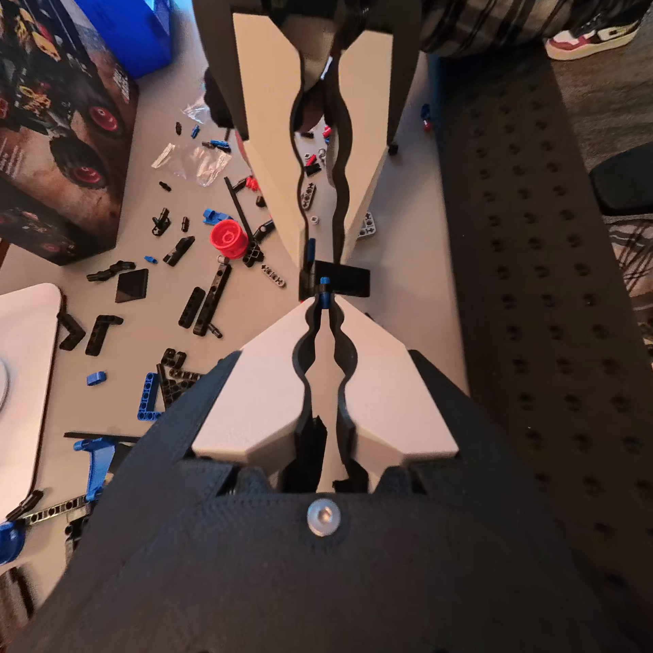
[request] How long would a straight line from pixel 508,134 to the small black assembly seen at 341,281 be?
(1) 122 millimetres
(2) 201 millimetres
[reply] (2)
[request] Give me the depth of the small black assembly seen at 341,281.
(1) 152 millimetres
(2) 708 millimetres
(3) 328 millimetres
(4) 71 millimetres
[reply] (1)
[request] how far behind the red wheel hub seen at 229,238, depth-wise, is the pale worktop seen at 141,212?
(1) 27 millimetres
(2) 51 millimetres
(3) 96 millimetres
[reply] (2)
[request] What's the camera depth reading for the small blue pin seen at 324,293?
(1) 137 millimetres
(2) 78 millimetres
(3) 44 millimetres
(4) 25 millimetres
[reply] (1)
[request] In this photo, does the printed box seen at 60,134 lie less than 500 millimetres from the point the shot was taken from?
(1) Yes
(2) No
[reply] (1)
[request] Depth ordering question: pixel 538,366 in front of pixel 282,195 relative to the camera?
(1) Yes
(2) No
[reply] (2)
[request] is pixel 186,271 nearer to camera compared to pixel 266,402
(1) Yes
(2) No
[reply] (2)
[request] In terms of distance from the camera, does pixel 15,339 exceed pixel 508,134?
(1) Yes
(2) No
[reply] (1)
